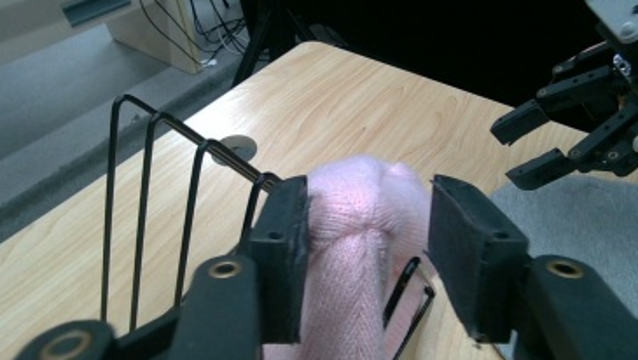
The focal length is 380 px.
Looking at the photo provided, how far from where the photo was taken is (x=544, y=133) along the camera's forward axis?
423 mm

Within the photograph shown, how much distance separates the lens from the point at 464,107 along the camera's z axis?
45.8 cm

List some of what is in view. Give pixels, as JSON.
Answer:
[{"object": "pink knit hat", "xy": [357, 238]}]

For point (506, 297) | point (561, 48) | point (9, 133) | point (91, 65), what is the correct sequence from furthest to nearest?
point (91, 65) > point (9, 133) > point (561, 48) > point (506, 297)

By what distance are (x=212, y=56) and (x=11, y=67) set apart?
32.73 inches

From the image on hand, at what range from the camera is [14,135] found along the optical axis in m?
1.34

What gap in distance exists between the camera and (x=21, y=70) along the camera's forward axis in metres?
1.62

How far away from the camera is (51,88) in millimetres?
1525

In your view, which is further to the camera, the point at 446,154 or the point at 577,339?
the point at 446,154

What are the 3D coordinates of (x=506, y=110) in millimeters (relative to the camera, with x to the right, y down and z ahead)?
(227, -84, 453)

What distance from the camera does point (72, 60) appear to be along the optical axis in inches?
65.87

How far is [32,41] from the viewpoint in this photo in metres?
1.10

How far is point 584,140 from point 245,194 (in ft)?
0.92

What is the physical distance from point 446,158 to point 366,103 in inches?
4.90

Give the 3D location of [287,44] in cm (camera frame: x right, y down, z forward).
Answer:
(-11.9, -51.8, 146.0)

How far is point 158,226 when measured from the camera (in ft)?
1.14

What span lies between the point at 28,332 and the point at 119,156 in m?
1.09

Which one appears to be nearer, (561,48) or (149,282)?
(149,282)
